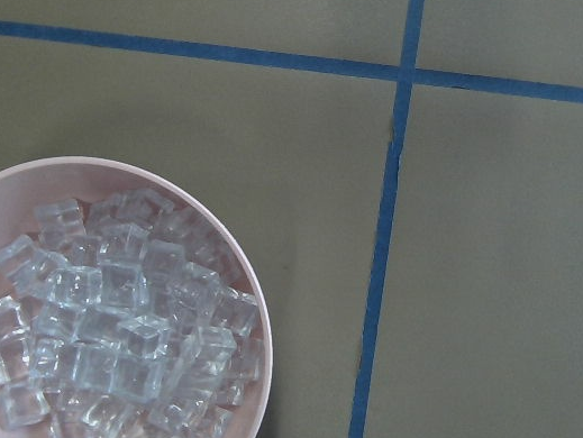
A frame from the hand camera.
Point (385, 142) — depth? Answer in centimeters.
It's roughly 34.7 centimeters from the lens.
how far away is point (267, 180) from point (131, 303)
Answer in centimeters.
About 11.8 centimeters apart.
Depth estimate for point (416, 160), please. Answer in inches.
Maybe 13.6 inches.
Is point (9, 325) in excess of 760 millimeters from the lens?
No
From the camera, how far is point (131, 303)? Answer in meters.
Around 0.307 meters.
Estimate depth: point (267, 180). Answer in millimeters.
355 millimeters, roughly.
